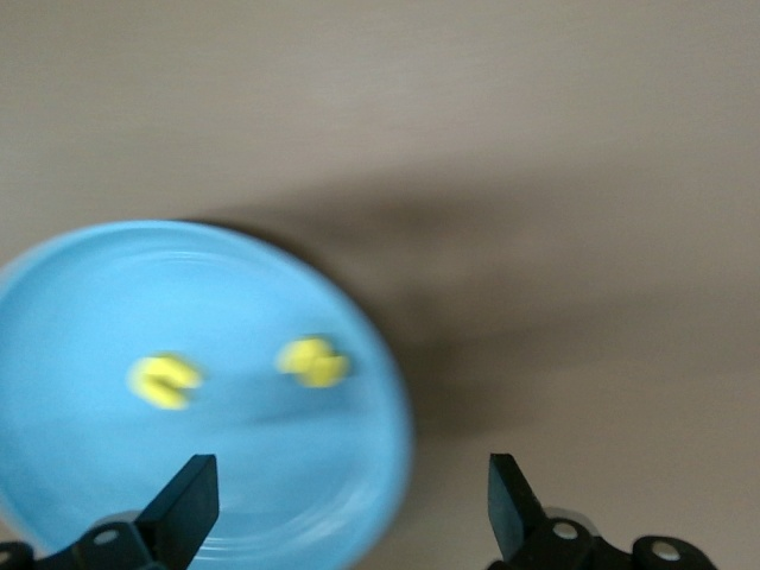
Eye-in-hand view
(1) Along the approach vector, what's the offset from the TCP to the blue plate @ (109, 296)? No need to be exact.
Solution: around 0.05 metres
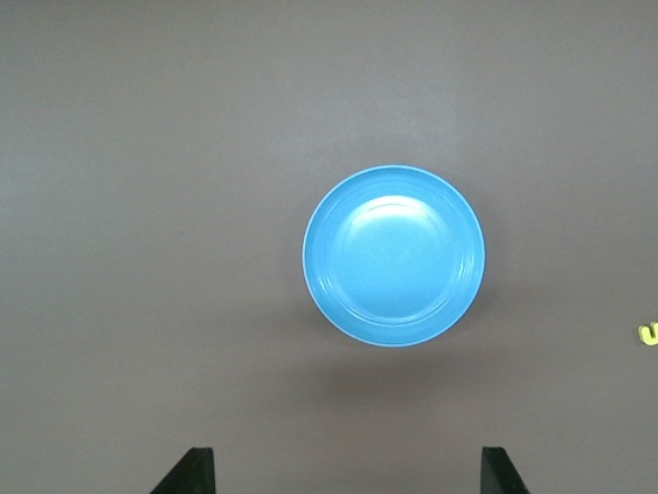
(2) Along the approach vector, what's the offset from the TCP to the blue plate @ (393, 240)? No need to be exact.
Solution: around 0.35 metres
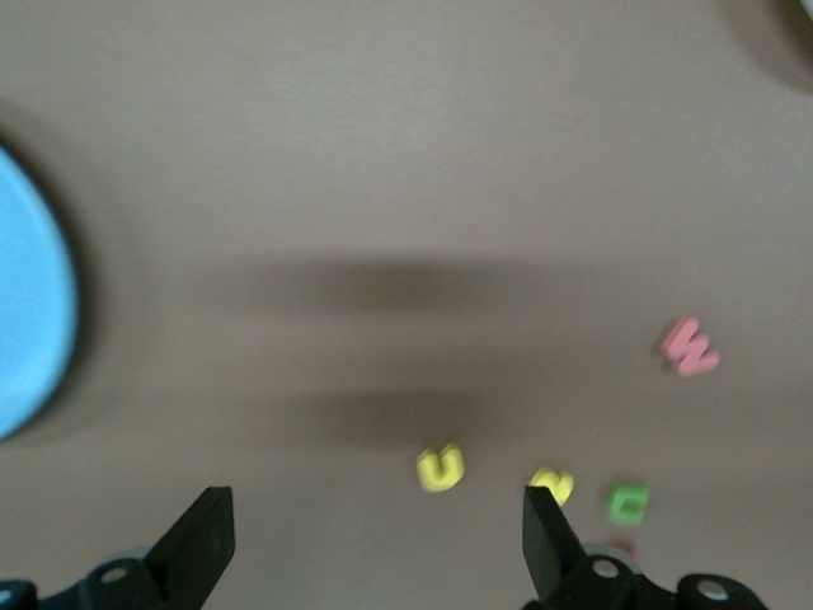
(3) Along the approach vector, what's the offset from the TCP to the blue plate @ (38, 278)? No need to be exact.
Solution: around 0.10 metres
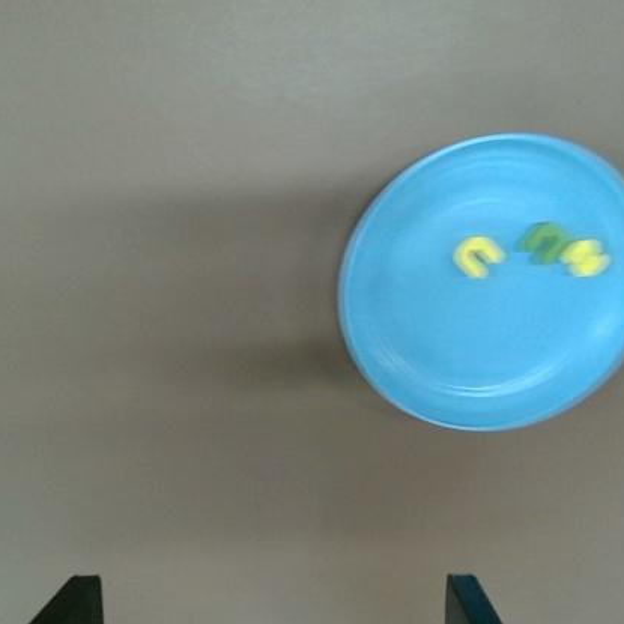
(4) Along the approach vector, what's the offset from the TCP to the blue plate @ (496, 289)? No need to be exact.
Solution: around 0.24 metres
